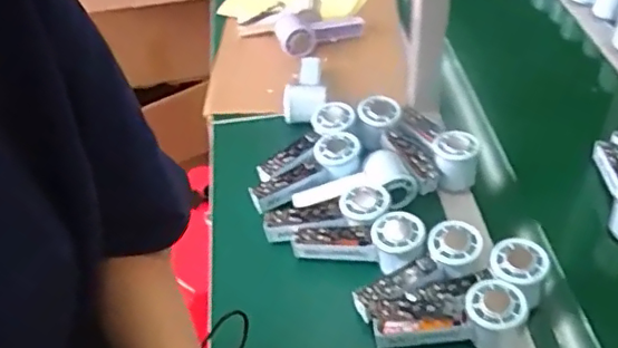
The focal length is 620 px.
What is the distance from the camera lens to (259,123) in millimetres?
947

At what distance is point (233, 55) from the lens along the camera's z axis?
3.492 feet

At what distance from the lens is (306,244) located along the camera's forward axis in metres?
0.718

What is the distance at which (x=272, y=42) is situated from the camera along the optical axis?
104.5cm

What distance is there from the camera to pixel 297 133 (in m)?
0.916

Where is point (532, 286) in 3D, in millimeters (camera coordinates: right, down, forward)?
(223, 112, 623)

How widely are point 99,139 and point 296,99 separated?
0.617 metres

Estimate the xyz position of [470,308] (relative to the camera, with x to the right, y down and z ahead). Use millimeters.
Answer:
(160, 133, 618)

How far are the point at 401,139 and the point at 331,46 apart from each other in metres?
0.298

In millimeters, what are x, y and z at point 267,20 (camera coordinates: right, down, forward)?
(-71, -259, 1053)

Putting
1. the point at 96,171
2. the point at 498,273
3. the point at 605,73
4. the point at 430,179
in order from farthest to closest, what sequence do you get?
the point at 605,73 > the point at 430,179 > the point at 498,273 > the point at 96,171

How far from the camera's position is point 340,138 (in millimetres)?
798

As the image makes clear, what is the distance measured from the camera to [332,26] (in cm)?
100.5

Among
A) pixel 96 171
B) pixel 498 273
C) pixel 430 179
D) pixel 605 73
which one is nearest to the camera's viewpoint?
pixel 96 171

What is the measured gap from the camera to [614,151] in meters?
0.790

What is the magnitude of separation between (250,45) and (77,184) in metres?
0.806

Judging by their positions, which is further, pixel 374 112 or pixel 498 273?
pixel 374 112

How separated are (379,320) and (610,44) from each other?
0.669m

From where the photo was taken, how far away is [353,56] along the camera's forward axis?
1.037 metres

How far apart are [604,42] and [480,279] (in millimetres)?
581

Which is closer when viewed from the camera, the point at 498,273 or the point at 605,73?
the point at 498,273

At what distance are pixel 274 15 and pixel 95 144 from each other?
2.601ft

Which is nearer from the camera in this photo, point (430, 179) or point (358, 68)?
point (430, 179)
